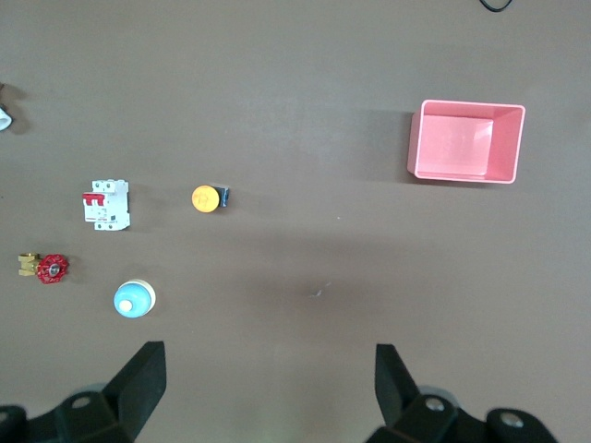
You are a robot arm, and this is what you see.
Query: What's the z-distance of the table located at (270,354) from the camera? Answer in meters. Digits only.
Result: 0.635
Query: What's the camera's distance to the surface at (367,139)? Answer in meters. Digits only.
Result: 0.573
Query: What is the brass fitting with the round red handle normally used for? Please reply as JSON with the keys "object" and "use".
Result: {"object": "valve", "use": "controlling or shutting off the flow of a liquid or gas"}
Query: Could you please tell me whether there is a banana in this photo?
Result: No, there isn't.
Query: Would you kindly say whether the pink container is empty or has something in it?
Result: The pink container is empty.
